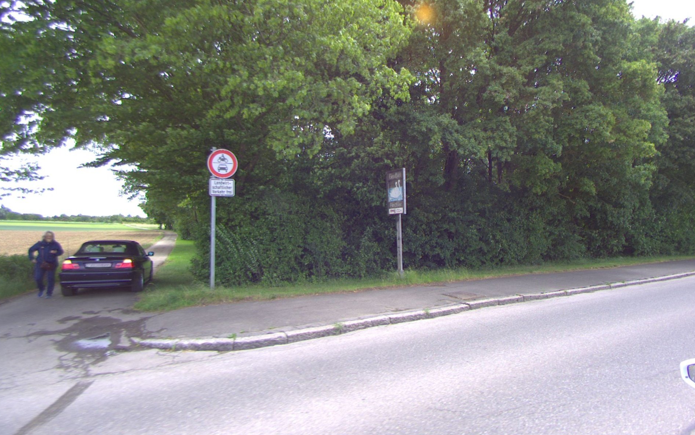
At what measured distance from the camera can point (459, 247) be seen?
14.0 meters

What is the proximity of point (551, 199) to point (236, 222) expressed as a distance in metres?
12.6

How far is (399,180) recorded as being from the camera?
9.35 metres

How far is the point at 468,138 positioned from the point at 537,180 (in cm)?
459

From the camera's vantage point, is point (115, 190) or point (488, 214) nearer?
point (488, 214)

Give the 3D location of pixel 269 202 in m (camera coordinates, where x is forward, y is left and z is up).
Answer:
(10.55, 2.29, 0.42)

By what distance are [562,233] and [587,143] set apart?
5.26 metres

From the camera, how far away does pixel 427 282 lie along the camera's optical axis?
911 centimetres

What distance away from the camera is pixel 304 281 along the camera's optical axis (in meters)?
10.1

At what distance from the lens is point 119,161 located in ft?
30.5

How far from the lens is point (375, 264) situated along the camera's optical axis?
12731 mm

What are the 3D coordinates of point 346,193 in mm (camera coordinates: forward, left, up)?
(14684, 35, 943)

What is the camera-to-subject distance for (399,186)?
30.7ft

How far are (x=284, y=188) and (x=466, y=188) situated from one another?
7.22 m

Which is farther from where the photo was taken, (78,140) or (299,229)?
(78,140)

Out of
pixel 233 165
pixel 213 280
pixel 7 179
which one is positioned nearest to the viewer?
pixel 233 165

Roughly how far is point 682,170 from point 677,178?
4.70 ft

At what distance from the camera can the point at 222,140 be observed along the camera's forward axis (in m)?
9.62

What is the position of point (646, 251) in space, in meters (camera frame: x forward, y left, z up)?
(19.00, -15.82, -1.72)

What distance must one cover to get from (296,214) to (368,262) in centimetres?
311

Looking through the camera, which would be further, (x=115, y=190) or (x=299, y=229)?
(x=115, y=190)

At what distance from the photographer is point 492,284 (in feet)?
28.7

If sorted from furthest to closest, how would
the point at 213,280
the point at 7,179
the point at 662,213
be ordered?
the point at 662,213 → the point at 7,179 → the point at 213,280
